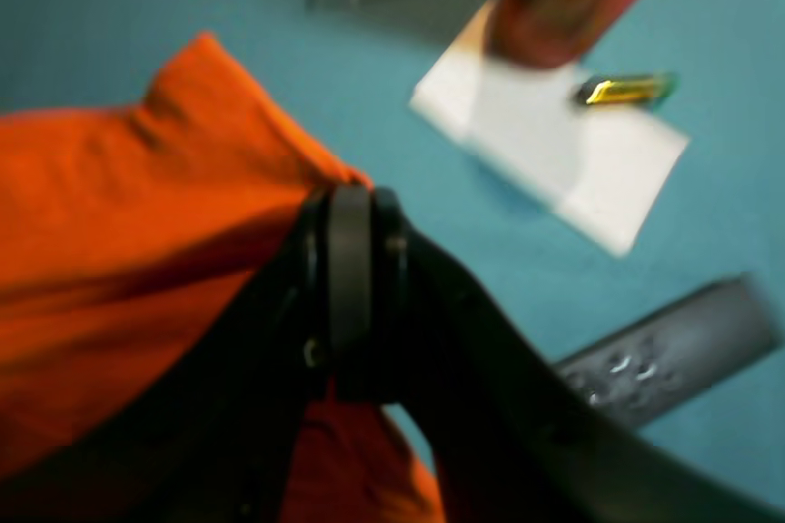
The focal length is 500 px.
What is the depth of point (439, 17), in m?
0.274
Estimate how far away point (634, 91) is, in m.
0.272
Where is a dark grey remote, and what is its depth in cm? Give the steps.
Location: (679, 350)
Opposite edges: (650, 316), (692, 397)
Span in pixels = sqrt((692 - 650)**2 + (397 - 316)**2) = 91 px
Actual span ~ 4.1 cm
Distance from the camera = focal length * actual span / span in pixels = 500 * 4.1 / 91 = 22.5 cm
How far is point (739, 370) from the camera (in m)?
0.244
